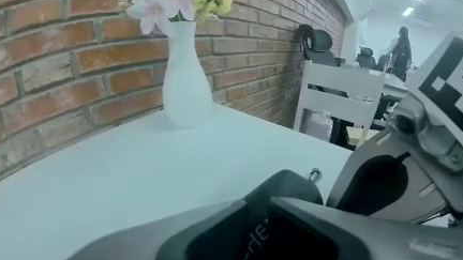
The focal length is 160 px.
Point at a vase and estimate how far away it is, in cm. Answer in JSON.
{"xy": [187, 93], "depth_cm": 29.1}
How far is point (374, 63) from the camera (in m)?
2.157
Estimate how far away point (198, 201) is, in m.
0.174
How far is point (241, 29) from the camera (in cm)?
55.0
